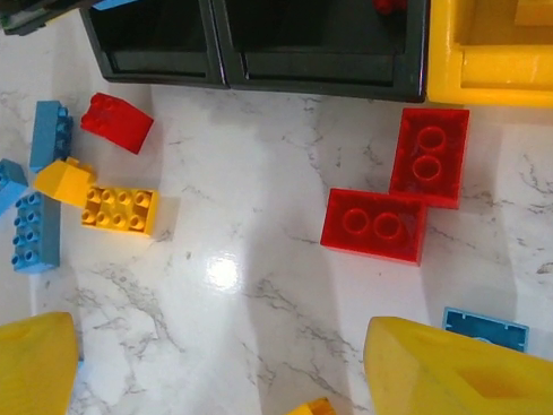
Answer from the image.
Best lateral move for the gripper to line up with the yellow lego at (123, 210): left.
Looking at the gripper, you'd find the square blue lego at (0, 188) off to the left in this shot.
